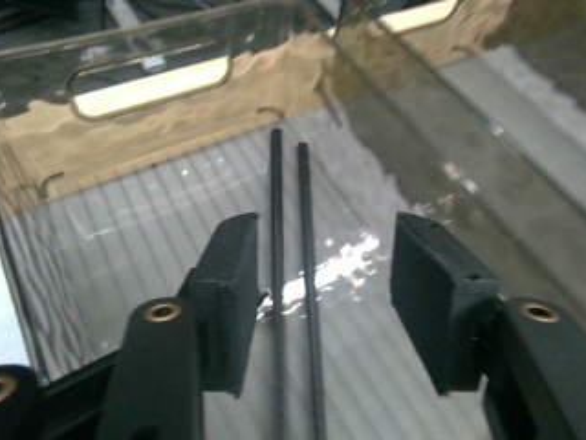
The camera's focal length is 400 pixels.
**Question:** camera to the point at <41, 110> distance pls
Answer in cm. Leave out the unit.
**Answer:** 18.6

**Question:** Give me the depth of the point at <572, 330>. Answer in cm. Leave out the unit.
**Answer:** 6.2

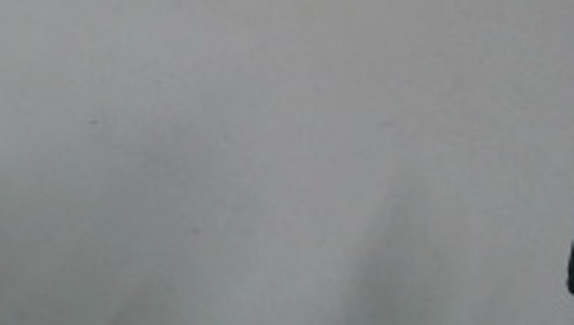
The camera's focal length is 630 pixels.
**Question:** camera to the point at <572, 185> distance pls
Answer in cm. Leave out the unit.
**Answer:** 17.5

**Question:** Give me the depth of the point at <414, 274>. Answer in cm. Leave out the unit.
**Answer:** 14.9

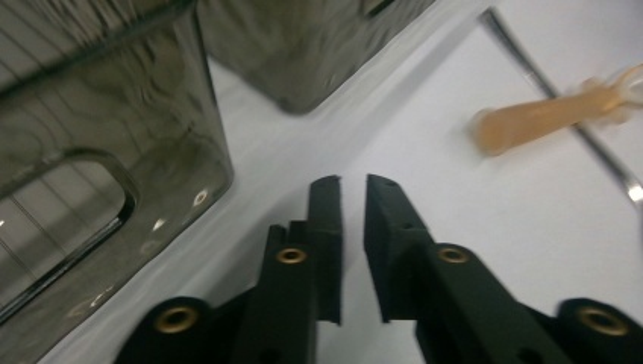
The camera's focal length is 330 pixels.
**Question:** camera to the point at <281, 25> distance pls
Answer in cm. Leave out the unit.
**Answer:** 11.0

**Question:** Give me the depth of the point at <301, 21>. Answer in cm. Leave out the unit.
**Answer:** 10.6

